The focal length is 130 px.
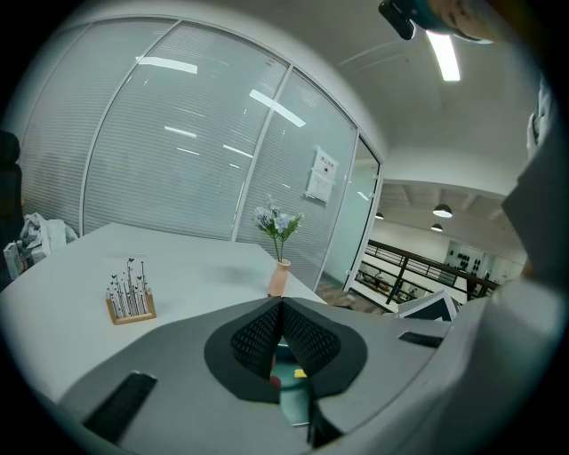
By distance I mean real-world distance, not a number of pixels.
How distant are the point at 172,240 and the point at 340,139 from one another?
69.43 inches

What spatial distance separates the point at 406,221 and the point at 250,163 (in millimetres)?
5776

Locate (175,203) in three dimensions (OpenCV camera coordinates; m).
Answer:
(-0.663, -0.143, 0.681)

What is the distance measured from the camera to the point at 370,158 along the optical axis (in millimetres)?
1831

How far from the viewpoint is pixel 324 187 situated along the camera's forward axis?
1.299m

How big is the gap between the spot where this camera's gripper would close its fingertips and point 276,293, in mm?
365

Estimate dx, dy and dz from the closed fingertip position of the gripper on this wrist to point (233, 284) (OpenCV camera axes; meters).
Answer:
(-0.187, 0.150, 0.324)

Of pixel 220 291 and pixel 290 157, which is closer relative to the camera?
pixel 220 291

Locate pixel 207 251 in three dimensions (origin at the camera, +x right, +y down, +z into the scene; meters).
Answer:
(-0.388, 0.125, 0.620)

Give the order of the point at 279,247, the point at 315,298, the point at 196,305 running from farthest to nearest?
the point at 279,247, the point at 315,298, the point at 196,305

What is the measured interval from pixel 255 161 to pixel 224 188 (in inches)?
11.44

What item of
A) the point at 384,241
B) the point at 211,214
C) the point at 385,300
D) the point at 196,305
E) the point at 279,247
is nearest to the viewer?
the point at 196,305

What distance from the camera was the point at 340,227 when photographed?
175.7 cm

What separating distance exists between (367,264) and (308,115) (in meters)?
2.909

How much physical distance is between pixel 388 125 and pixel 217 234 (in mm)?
3377

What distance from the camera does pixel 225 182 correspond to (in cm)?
81.4

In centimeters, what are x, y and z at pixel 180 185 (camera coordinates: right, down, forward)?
(-63.0, -25.5, 67.2)

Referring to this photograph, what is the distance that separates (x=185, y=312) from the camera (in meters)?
0.250

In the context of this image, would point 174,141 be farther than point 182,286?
Yes

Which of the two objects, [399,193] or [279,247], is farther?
[399,193]

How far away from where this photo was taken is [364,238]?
6.743 feet

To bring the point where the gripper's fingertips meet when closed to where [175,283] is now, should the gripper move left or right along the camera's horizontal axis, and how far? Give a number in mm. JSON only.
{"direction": "left", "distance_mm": 341}

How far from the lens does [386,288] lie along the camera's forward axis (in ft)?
7.497

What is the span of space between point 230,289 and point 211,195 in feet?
2.062

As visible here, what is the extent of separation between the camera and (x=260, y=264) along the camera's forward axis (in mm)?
671

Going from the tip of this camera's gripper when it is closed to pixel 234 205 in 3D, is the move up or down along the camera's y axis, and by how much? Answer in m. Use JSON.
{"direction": "up", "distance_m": 0.201}

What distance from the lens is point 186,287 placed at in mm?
333
